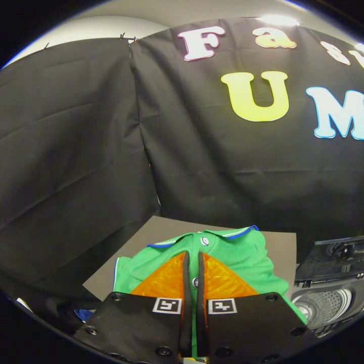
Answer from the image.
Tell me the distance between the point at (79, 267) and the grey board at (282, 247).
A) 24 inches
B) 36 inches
B

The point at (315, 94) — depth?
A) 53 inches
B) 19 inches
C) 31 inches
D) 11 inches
B

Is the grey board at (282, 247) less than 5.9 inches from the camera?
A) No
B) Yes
A

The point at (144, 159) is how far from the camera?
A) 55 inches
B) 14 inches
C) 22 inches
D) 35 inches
D

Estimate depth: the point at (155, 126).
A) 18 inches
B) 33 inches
B

